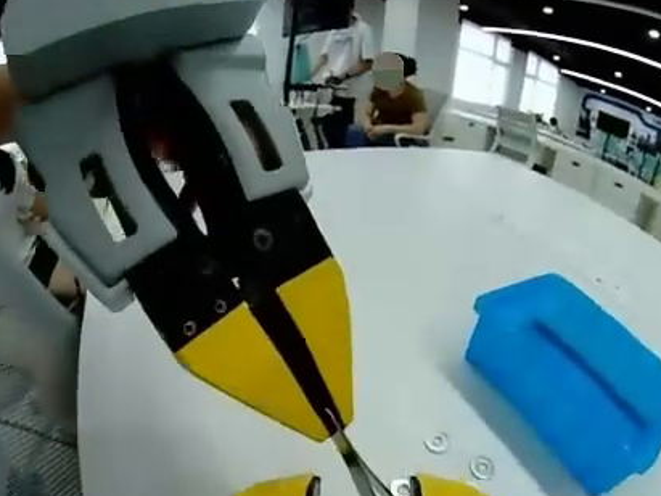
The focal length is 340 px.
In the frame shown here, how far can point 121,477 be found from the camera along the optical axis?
0.140 metres

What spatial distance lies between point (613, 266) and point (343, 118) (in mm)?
2160

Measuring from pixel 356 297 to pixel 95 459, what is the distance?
251 mm

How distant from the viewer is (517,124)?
2.390 m

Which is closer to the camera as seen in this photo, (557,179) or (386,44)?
(557,179)

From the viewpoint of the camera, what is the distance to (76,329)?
0.254m

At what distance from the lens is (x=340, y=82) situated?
2.389 m

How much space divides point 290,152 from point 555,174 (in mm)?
2784

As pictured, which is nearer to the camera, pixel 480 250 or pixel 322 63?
pixel 480 250

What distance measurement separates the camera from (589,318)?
0.227m

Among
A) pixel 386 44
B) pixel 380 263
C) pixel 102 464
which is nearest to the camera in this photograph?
pixel 102 464

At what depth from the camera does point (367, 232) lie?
426 mm

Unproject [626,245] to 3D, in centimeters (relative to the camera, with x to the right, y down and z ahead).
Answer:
(59.9, -3.9, 50.5)

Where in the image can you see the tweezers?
(361, 482)

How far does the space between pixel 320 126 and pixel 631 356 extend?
2.364m

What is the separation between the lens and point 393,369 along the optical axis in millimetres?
230

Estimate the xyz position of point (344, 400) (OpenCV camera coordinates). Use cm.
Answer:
(0.4, 4.2, 8.7)

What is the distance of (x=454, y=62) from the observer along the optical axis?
3.734 m
